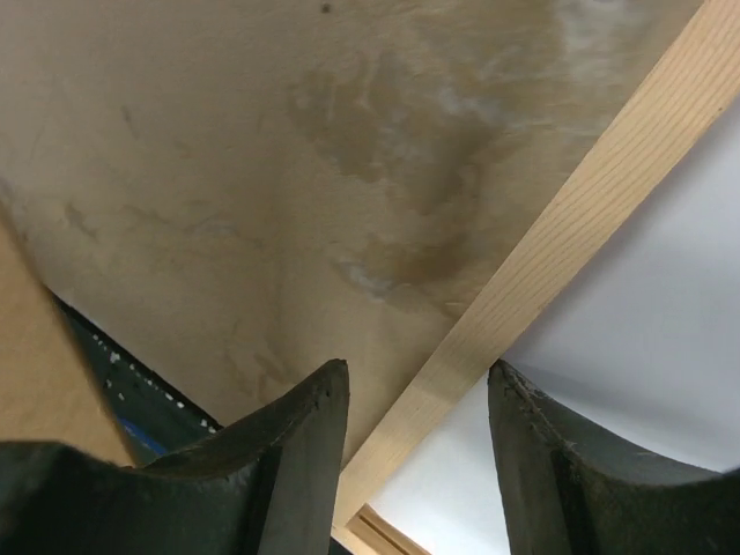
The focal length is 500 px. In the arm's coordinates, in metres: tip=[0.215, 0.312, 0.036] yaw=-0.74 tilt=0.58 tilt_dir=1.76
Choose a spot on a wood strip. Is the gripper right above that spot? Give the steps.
Wood strip: at (738, 34)
Spot straight below the gripper: (444, 340)
Error right in the image ≈ 0.061 m
Error up in the image ≈ 0.090 m
Image right, in the arm's axes = (cos(yaw), sin(yaw)) = (cos(-0.74), sin(-0.74)) = (0.738, -0.674)
Image up, in the arm's axes = (-sin(yaw), cos(yaw)) = (0.674, 0.738)
Move = error right · image right + error up · image up = 0.061 · (0.738, -0.674) + 0.090 · (0.674, 0.738) = (0.106, 0.025) m
New position = tip + move = (0.215, 0.312) + (0.106, 0.025) = (0.321, 0.337) m
Distance to move = √(0.106² + 0.025²) = 0.109 m
Lined up (within 0.02 m)? 0.109 ≥ 0.02, so no
